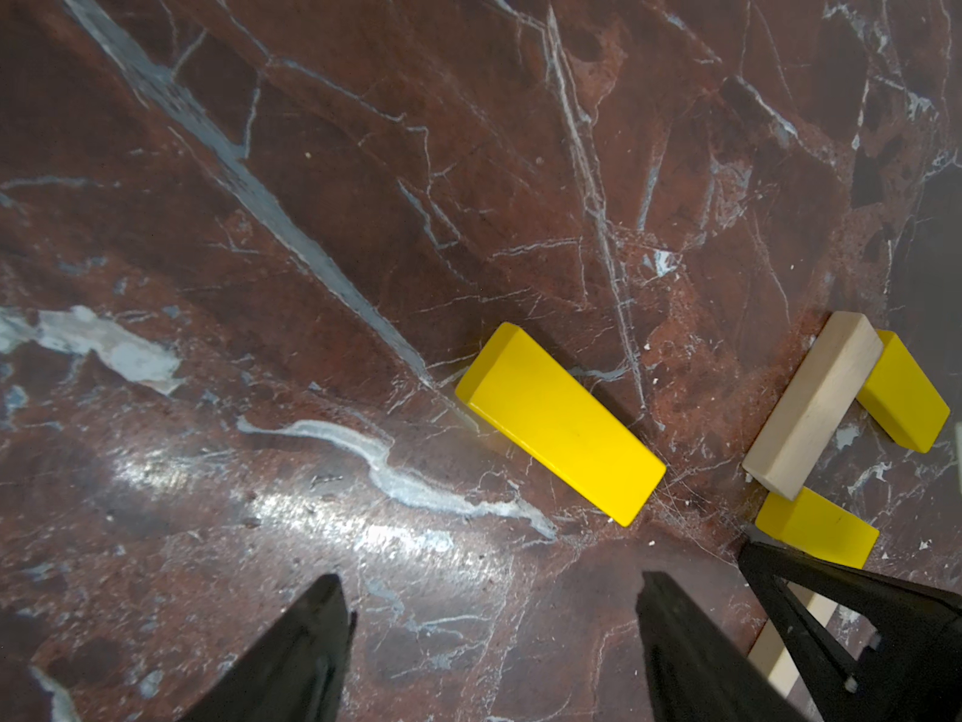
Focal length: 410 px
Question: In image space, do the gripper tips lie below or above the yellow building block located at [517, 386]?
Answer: Below.

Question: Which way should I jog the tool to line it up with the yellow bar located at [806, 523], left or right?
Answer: Right.

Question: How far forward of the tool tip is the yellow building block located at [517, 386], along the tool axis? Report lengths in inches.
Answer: 2 in.

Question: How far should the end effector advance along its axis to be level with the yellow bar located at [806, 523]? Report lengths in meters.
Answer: 0.09 m.

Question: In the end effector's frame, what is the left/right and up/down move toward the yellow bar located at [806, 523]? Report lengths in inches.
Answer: 6 in to the right, then 3 in down.

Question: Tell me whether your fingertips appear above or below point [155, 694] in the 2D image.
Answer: Above.

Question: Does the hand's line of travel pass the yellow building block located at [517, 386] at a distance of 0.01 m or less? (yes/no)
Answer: No.

